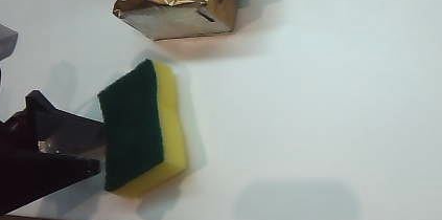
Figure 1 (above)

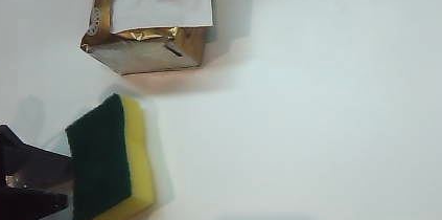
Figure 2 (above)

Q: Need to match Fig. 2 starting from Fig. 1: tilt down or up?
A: up
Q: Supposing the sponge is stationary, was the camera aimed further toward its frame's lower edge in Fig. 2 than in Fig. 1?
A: no
